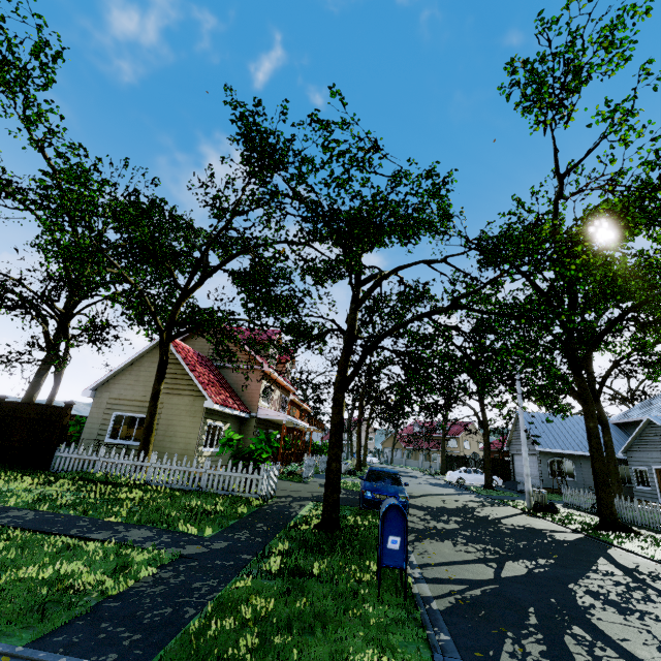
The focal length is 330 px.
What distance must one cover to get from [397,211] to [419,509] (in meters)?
11.9

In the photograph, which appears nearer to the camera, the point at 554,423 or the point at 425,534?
the point at 425,534

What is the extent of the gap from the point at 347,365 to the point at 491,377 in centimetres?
2103

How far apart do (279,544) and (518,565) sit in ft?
17.6

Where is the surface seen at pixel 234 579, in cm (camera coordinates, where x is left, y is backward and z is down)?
(140, -484, 365)

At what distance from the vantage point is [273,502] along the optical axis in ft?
37.1

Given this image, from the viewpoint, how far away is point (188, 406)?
16109mm

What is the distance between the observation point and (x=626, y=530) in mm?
12227

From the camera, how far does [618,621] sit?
16.5ft

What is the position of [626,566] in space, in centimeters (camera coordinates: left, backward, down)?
(-732, -818, 584)

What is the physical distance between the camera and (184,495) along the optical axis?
1000 cm

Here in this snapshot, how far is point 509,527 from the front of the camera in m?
11.8

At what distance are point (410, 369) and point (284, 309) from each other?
4.44 metres

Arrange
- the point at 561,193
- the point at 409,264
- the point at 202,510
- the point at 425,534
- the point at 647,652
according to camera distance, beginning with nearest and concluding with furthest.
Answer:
the point at 647,652, the point at 202,510, the point at 425,534, the point at 409,264, the point at 561,193

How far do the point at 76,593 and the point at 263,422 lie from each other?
18.3 meters

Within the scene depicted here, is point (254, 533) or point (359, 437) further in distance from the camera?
point (359, 437)

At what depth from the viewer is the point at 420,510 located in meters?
13.5

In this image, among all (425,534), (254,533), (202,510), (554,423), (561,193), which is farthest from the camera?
(554,423)

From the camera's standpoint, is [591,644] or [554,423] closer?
[591,644]

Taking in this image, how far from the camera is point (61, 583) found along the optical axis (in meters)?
4.44

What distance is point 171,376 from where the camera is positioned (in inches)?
659

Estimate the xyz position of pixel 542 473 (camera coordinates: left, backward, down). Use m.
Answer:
(-16.90, -26.31, 11.39)

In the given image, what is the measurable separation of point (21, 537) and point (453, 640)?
6.97m
